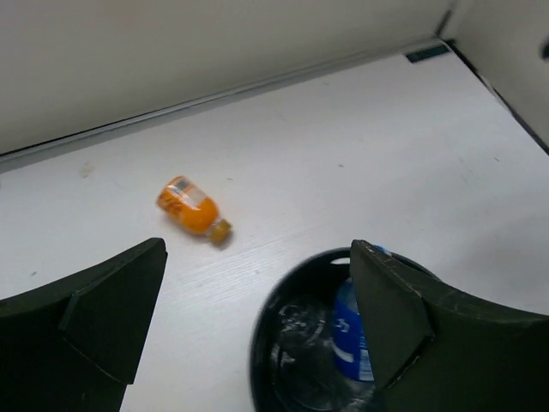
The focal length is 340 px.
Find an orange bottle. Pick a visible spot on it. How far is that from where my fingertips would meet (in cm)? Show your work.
Where the fingertips would meet: pixel (255, 247), depth ≈ 14.9 cm
Orange bottle: pixel (187, 205), depth ≈ 51.2 cm
Forward = object depth - fingertip depth = 51.2 - 14.9 = 36.3 cm
Right of the fingertips ≈ -11.7 cm
Down from the fingertips ≈ -2.2 cm
Total distance = sqrt(forward^2 + right^2 + down^2) = sqrt(36.3^2 + (-11.7)^2 + (-2.2)^2) = 38.2 cm
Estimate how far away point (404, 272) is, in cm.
10.1
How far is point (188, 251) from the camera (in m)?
0.550
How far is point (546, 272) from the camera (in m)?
0.543
